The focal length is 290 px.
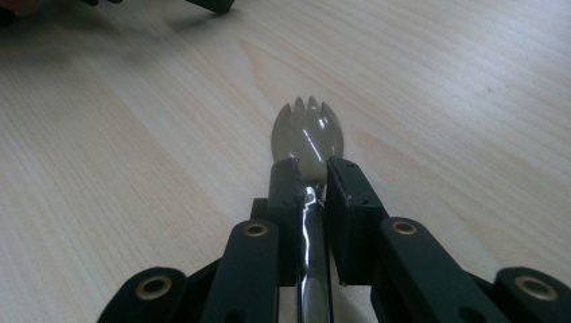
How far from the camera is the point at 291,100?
0.143m

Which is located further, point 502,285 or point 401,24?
point 401,24

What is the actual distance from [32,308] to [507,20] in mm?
263

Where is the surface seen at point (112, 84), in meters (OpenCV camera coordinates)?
(-0.090, -0.040, 0.152)

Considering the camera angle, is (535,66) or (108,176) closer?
(108,176)

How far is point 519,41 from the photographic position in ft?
0.524

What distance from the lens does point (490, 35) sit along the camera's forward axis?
16.2 cm

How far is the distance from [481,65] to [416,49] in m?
0.033

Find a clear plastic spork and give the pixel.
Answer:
[309, 132]

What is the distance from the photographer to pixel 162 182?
12.5 centimetres

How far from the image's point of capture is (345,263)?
76mm

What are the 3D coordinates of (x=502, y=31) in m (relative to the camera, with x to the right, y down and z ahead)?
(0.123, -0.073, 0.164)

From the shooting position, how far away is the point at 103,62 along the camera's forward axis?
0.160 m

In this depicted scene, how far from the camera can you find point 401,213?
0.380ft

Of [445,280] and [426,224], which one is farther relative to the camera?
[426,224]

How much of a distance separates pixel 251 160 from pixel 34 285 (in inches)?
3.62

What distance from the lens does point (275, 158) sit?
0.119m

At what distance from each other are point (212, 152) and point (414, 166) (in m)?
0.088
